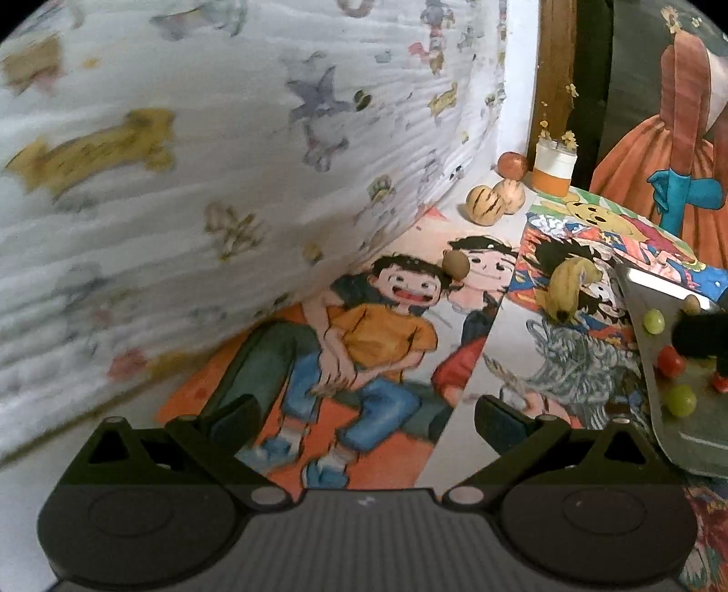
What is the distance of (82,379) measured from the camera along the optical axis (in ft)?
0.387

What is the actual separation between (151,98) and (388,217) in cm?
21.6

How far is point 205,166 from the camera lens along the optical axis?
0.129m

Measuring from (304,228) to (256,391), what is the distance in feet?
0.342

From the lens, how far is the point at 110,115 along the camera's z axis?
82 mm

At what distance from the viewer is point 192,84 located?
0.337 ft

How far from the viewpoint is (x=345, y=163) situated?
204 mm

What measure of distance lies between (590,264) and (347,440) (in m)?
0.305

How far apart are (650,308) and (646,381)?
0.159 metres

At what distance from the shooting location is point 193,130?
0.115 metres

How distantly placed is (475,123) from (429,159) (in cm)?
15.9

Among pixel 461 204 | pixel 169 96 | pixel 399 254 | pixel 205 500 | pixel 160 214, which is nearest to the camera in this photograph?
pixel 205 500

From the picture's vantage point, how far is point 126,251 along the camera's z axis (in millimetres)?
115

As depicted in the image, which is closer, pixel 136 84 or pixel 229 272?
pixel 136 84

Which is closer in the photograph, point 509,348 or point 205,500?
point 205,500

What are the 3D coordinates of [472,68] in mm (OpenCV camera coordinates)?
(144, -334, 349)

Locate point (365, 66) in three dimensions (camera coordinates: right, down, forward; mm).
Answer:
(-1, -161, 175)

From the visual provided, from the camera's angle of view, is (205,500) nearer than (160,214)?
Yes

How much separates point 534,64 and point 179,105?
0.713 metres

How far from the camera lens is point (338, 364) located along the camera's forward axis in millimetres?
223

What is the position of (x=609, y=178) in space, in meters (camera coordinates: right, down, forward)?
(0.656, -0.368, 0.677)

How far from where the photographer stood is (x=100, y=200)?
9.5 cm

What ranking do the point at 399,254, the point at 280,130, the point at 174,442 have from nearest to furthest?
the point at 174,442
the point at 280,130
the point at 399,254
